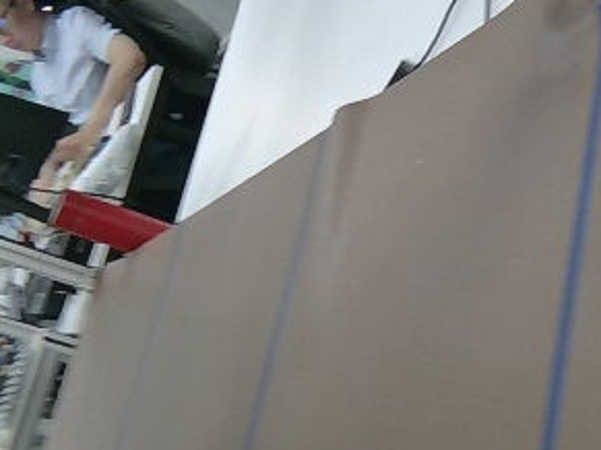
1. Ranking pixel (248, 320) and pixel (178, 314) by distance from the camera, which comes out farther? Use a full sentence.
Of pixel (248, 320) and pixel (178, 314), the one farther from the camera is pixel (178, 314).
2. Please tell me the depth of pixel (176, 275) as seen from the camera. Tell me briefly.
Pixel (176, 275) is at a depth of 1231mm.
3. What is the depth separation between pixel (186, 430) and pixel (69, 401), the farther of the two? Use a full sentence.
Pixel (69, 401) is more remote from the camera than pixel (186, 430) by 495mm.
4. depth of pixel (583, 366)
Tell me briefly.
The image puts pixel (583, 366) at a depth of 496mm.
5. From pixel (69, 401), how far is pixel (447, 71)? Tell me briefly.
The straight-line distance between pixel (69, 401) and pixel (447, 71) is 965mm.
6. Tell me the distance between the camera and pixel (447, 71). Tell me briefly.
The z-distance from the camera to pixel (447, 71) is 757mm.
